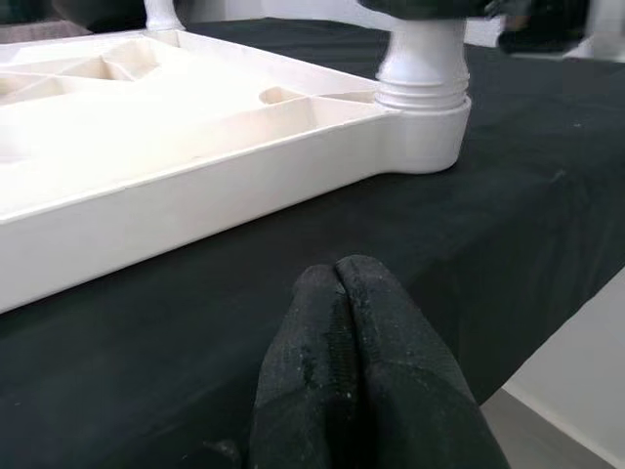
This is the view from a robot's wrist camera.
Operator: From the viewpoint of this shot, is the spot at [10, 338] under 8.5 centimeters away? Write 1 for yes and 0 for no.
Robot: 0
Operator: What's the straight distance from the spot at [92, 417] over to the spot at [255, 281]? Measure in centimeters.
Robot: I'd say 6.7 centimeters.
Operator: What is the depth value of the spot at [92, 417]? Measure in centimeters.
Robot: Maybe 11.2 centimeters.
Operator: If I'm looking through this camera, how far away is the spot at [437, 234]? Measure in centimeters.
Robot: Its depth is about 18.3 centimeters.
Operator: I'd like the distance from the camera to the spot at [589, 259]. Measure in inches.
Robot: Depth: 9.6 inches.
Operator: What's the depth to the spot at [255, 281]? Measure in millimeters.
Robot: It's about 155 millimeters away.
